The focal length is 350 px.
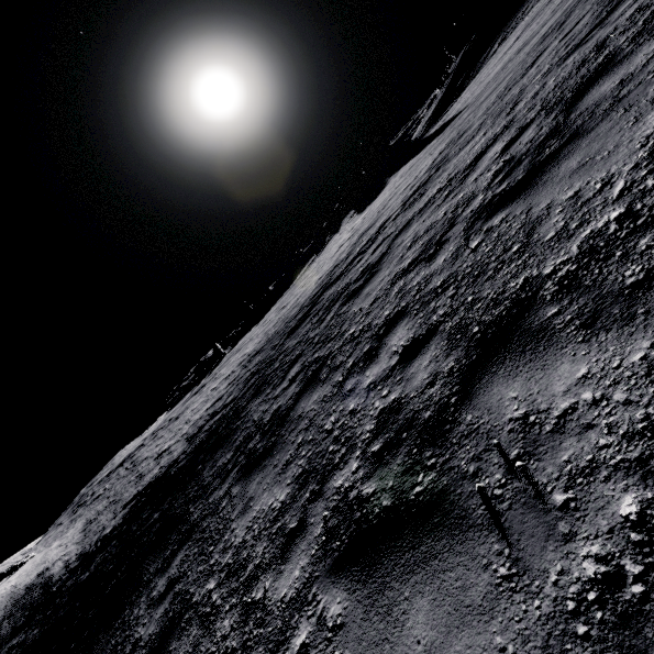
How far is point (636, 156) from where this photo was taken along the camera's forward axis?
277cm

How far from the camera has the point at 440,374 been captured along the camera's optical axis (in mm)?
3185

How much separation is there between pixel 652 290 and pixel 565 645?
5.88ft

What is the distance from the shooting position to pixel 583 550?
149cm

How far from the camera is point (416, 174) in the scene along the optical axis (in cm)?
1254

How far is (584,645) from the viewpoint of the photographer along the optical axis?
131 centimetres

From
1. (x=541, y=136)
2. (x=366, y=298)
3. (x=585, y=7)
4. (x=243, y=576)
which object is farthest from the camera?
(x=585, y=7)

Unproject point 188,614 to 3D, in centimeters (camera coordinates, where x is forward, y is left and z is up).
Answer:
(467, 184, -382)

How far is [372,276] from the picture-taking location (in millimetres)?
7661

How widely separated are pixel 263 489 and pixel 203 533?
2.02m

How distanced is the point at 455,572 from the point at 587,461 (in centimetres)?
90

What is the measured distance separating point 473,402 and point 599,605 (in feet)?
4.46

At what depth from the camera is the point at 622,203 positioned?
2.57 metres

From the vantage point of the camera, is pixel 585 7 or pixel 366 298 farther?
pixel 585 7

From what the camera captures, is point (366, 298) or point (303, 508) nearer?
point (303, 508)

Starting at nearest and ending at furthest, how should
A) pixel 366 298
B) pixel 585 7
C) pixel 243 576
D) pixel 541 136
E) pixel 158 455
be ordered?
1. pixel 243 576
2. pixel 541 136
3. pixel 366 298
4. pixel 585 7
5. pixel 158 455

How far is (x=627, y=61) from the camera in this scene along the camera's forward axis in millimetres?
4027

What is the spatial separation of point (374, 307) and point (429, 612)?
15.0 ft

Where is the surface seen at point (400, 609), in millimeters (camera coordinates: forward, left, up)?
(2041, -426, -1638)

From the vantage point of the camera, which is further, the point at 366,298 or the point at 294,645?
the point at 366,298

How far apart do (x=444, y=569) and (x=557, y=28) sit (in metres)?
12.5

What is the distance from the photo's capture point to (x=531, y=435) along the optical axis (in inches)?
79.9

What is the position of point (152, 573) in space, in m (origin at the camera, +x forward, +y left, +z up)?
(7.34, 3.64, -5.13)
